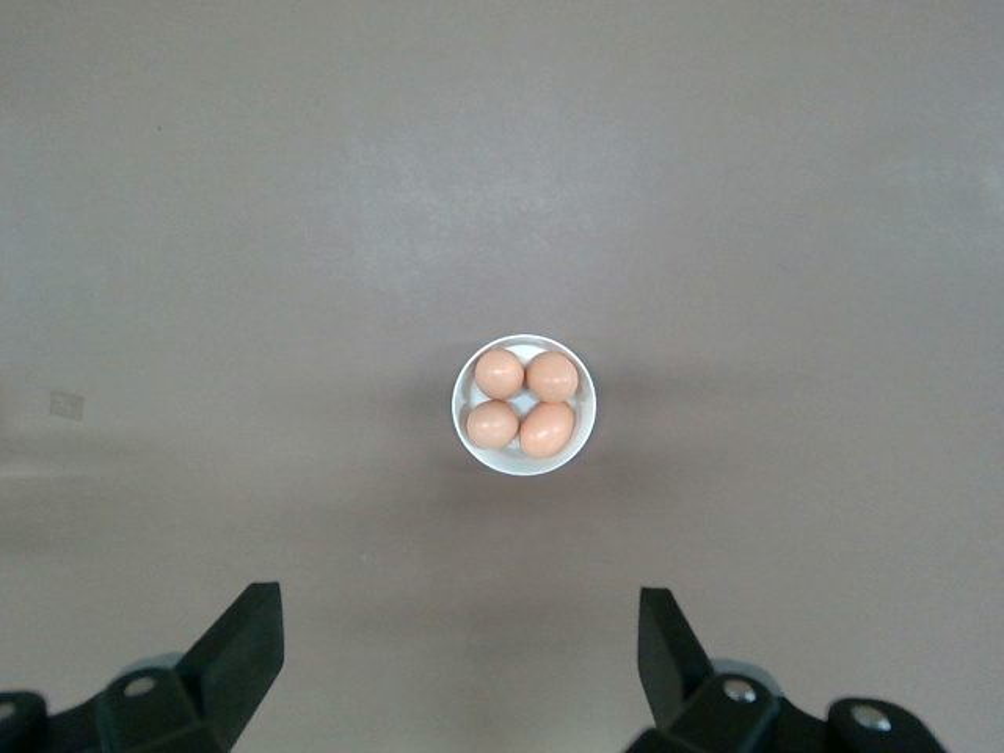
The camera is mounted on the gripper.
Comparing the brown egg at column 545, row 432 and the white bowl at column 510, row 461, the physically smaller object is the brown egg.
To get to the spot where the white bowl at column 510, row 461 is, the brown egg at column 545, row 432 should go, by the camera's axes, 2.8 centimeters to the left, 2.7 centimeters down and 1.8 centimeters forward.
